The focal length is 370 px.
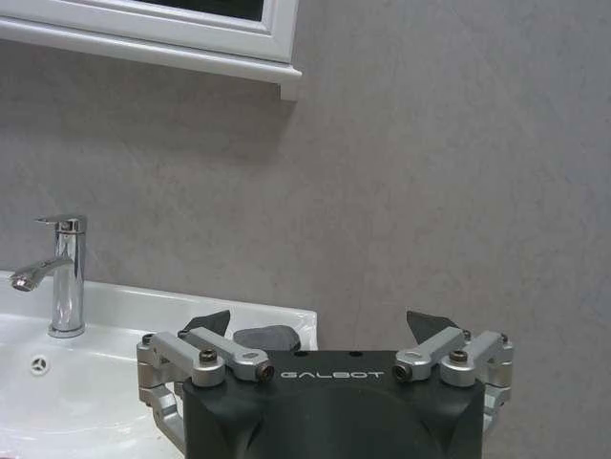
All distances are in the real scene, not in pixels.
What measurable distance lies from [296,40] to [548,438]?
88.0 cm

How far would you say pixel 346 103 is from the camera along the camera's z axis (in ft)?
2.112

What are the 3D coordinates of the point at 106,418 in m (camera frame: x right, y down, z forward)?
(-0.274, 0.263, 0.519)

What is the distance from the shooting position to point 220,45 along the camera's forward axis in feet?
1.703

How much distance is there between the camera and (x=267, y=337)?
21.92 inches

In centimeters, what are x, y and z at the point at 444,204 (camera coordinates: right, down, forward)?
(26.0, -5.0, 66.9)

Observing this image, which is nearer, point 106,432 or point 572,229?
point 106,432

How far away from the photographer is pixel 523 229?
678 mm

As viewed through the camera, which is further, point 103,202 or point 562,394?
point 562,394

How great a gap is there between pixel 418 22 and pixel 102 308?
0.732 metres

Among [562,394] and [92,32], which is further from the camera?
[562,394]

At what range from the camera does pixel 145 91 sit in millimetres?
624

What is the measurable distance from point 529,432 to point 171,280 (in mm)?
739

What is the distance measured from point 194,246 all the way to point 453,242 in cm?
46.7

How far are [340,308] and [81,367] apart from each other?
42.1cm

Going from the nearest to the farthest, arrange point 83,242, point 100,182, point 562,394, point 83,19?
point 83,19 < point 83,242 < point 100,182 < point 562,394

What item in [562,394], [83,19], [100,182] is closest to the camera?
[83,19]

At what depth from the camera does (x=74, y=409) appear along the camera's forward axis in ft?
1.713

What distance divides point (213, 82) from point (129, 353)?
1.499ft

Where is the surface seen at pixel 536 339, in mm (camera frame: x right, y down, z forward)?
(447, 205, 697)

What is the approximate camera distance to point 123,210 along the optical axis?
64.1 cm

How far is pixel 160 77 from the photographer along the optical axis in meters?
0.623

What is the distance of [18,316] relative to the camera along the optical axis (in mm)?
612
